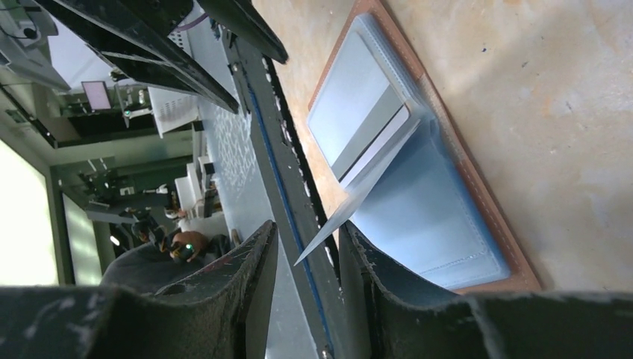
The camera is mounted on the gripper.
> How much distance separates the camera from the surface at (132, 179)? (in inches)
It's about 200.7 in away.
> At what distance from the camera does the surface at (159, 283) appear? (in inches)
41.2 in, roughly.
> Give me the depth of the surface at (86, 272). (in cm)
I'd say 441.0 cm.
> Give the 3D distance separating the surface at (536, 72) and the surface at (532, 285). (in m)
The distance is about 0.075 m.
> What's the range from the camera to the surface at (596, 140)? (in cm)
Somewhere near 9.3 cm.
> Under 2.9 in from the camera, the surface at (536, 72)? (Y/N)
N
